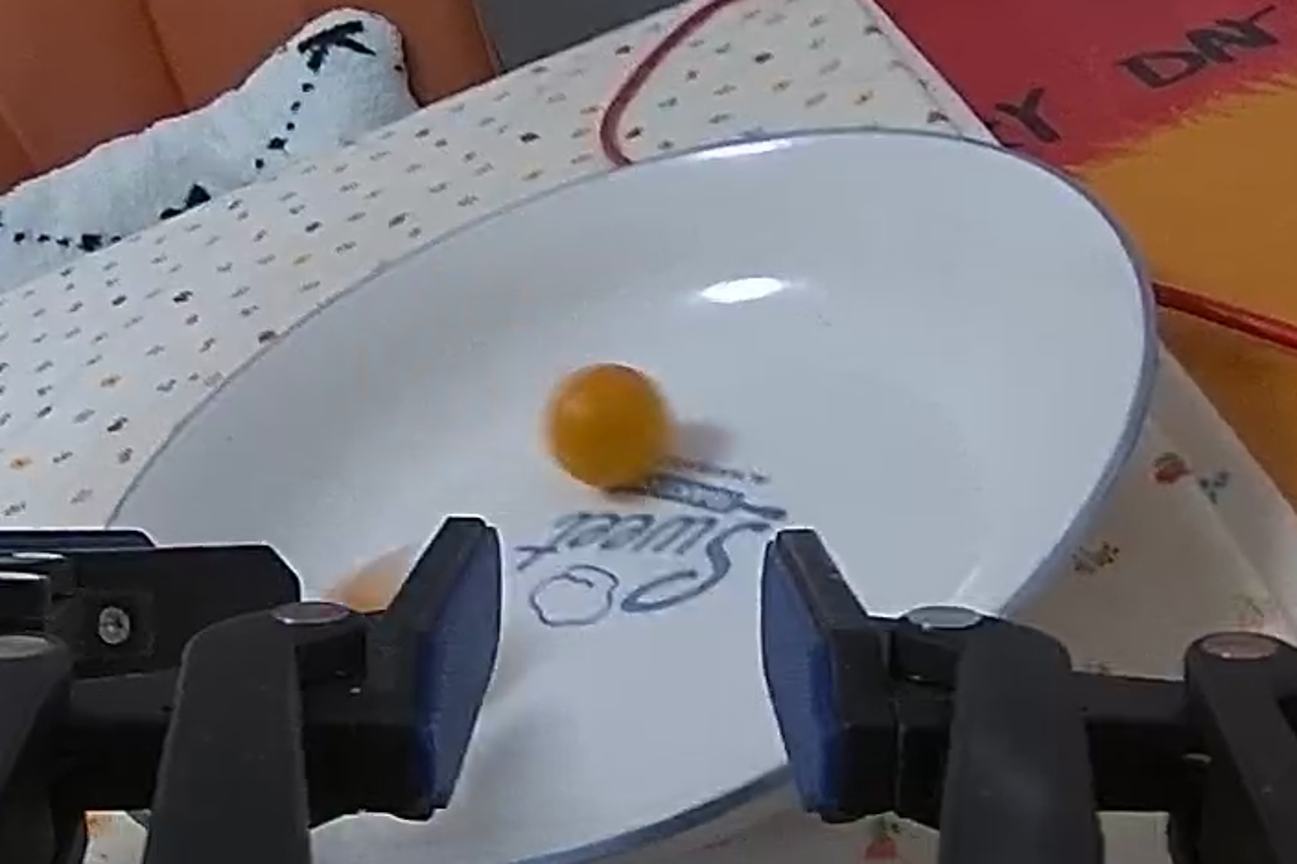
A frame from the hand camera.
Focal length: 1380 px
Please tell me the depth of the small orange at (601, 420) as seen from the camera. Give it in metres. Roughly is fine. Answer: 0.26
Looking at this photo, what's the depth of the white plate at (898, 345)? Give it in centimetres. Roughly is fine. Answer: 27
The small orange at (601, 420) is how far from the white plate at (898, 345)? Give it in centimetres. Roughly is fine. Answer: 6
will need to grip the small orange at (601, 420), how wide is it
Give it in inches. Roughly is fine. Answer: 1
